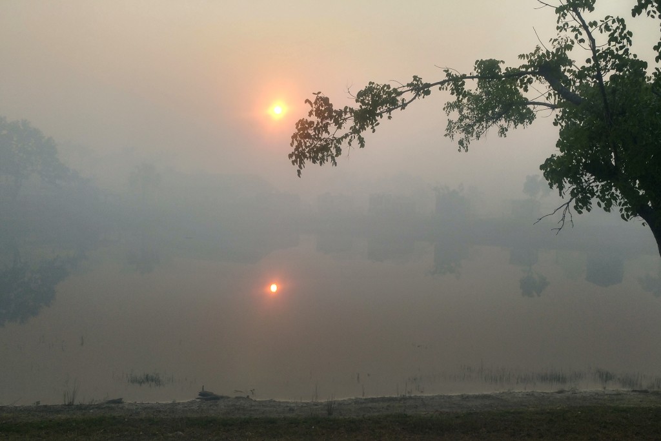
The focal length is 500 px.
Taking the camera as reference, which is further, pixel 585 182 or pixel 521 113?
pixel 521 113

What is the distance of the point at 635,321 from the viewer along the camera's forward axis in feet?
74.2

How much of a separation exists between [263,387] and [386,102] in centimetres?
773

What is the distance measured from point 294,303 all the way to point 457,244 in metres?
42.0

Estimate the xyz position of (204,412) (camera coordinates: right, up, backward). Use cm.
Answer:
(-250, -380, -983)

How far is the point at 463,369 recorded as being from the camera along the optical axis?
1472cm

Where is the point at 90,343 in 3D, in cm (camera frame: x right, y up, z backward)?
(-805, -412, -1664)

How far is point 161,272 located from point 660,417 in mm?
30793

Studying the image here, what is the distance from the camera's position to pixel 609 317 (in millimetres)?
23156

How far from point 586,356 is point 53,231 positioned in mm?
63715

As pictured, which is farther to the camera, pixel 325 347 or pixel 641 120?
pixel 325 347

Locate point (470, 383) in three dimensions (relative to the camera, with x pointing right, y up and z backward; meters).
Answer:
(3.75, -4.38, -13.30)

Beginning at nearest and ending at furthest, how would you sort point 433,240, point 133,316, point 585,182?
point 585,182 → point 133,316 → point 433,240

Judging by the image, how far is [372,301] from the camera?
83.4 ft

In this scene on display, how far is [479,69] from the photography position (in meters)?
11.4

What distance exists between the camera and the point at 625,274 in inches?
1543

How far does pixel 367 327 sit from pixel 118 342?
9.27 m

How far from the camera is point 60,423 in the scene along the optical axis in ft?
27.6

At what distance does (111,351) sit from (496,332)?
46.8 ft

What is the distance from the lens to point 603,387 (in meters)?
13.1

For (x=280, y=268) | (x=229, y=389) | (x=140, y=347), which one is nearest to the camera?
(x=229, y=389)

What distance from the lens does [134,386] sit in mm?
12469

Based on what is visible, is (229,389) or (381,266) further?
(381,266)
